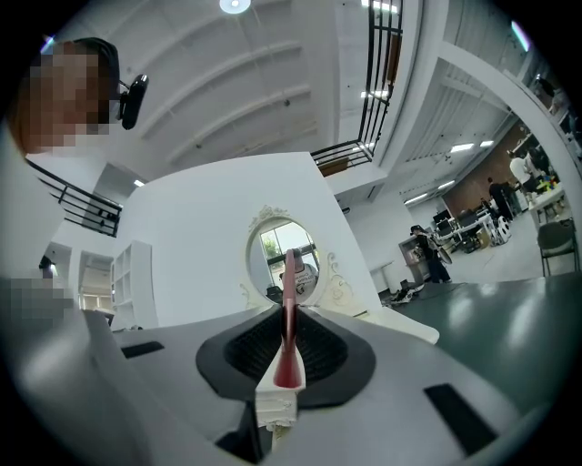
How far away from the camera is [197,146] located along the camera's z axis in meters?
3.48

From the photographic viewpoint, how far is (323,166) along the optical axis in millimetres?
3033

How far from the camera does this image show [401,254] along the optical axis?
313.8cm

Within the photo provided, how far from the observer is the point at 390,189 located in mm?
3557

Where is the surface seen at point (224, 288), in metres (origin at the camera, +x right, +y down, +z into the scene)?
(-0.469, 0.358, 0.828)

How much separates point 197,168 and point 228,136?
11.510ft

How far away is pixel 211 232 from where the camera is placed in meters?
0.98

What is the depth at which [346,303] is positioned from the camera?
0.68 m

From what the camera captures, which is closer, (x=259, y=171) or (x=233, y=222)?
(x=233, y=222)

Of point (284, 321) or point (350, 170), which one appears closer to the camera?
point (284, 321)

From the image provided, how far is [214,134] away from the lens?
11.078 ft

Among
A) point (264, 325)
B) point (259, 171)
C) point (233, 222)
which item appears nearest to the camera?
point (264, 325)

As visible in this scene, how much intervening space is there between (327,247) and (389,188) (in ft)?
13.09

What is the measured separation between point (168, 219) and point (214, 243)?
2.639 ft

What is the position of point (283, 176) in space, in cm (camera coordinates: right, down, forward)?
(-8.4, -46.8, 102.1)

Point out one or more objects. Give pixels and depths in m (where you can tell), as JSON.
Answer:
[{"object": "mirror", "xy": [279, 258]}, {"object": "makeup stick", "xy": [289, 309], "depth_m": 0.104}]

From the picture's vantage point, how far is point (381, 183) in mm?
2814

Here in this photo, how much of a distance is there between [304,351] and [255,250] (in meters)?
0.88
